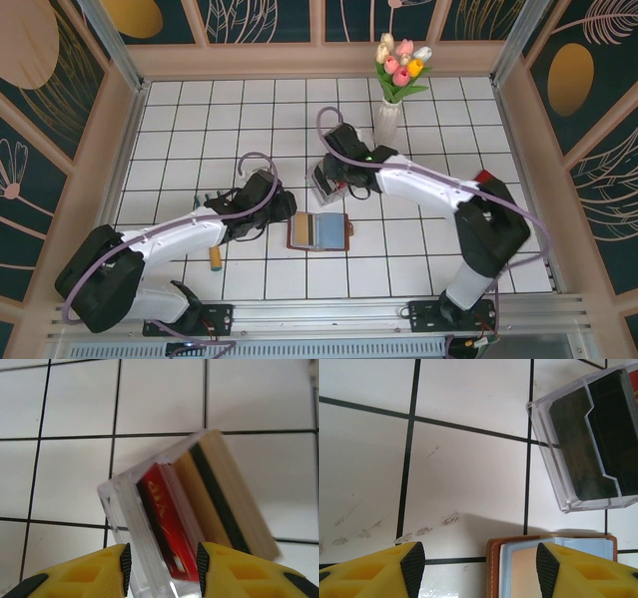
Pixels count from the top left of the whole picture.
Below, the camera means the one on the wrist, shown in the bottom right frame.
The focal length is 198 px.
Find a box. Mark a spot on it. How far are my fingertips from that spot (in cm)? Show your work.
Where the fingertips would meet: pixel (480, 551), depth ≈ 9.4 cm
Box: pixel (558, 483), depth ≈ 18.3 cm
Forward = object depth - fingertip depth = 18.3 - 9.4 = 8.9 cm
Right of the fingertips ≈ 7.4 cm
Down from the fingertips ≈ -3.0 cm
Straight-line distance = sqrt(forward^2 + right^2 + down^2) = sqrt(8.9^2 + 7.4^2 + (-3.0)^2) = 12.0 cm
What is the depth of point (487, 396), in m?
0.163
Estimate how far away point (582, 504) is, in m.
0.183
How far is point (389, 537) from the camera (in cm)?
12.9
